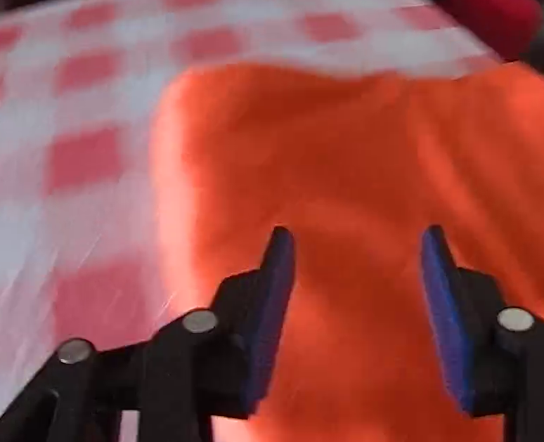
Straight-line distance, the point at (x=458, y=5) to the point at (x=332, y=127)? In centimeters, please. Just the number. 56
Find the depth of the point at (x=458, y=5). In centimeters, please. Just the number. 61
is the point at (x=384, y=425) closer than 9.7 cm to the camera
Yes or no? no
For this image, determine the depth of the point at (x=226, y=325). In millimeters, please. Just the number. 84
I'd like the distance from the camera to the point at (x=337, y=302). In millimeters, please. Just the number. 178
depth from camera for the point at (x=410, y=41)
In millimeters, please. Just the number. 354
